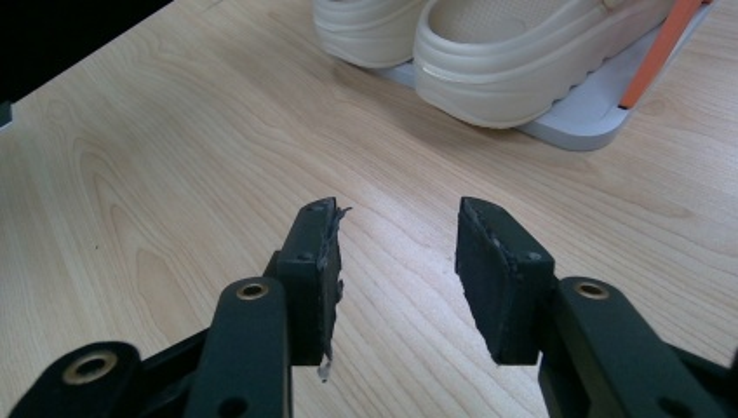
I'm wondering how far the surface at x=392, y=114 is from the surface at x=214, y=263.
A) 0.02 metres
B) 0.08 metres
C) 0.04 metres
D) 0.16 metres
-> D
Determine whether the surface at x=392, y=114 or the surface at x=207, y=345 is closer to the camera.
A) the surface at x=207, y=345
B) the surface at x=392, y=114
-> A
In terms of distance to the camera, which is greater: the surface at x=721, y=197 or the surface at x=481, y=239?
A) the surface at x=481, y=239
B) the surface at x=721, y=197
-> B
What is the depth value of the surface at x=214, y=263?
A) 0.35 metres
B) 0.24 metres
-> B
